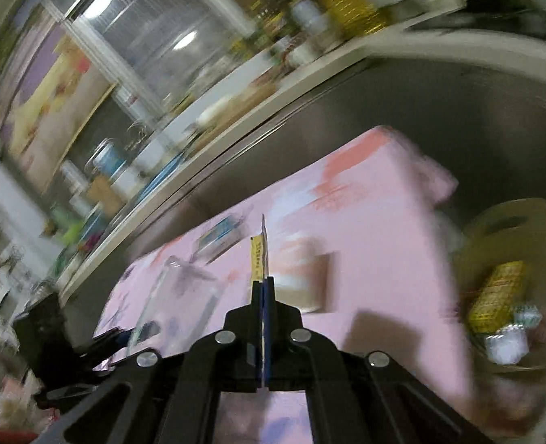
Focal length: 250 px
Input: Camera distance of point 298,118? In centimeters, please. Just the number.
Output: 71.4
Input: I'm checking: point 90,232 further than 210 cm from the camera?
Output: no
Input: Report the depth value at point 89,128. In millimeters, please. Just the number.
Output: 1151
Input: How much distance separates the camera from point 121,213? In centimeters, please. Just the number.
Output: 126.7
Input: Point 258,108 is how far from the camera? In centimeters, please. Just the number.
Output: 70.2
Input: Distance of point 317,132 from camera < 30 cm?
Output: no
